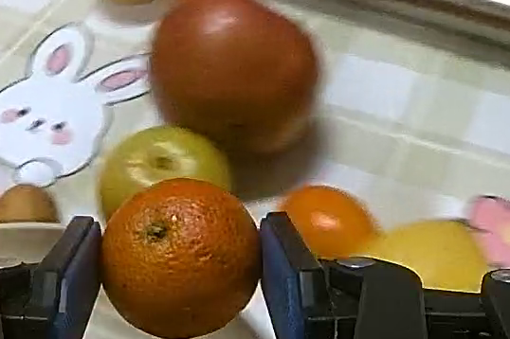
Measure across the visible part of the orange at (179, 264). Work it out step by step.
Real span: about 3.1 cm
Opposite edges: (176, 179), (183, 338)
Apparent span = sqrt((183 - 176)^2 + (338 - 179)^2) = 159 px
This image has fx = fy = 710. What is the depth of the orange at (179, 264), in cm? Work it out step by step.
Distance from the camera = focal length * real span / apparent span = 710 * 3.1 / 159 = 13.8 cm
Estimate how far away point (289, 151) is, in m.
0.288
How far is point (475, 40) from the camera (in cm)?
31.6
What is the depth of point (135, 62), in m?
0.340
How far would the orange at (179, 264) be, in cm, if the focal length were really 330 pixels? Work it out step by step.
Distance from the camera = focal length * real span / apparent span = 330 * 3.1 / 159 = 6.4 cm
